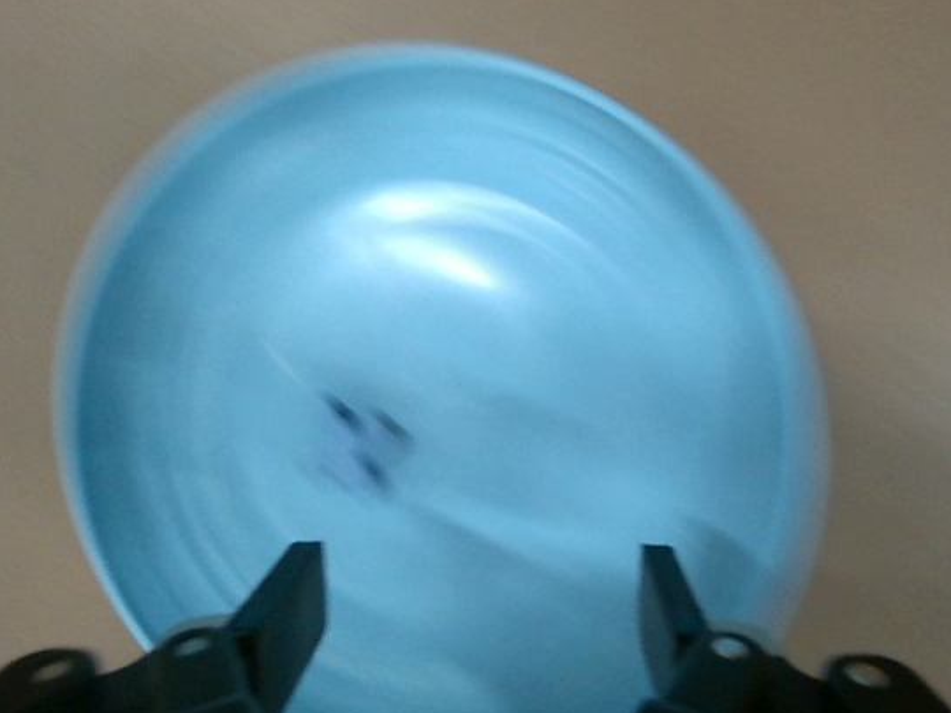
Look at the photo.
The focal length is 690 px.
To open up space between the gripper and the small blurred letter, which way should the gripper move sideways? right
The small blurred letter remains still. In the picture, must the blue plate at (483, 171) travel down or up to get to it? down
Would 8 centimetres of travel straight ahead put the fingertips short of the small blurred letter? no
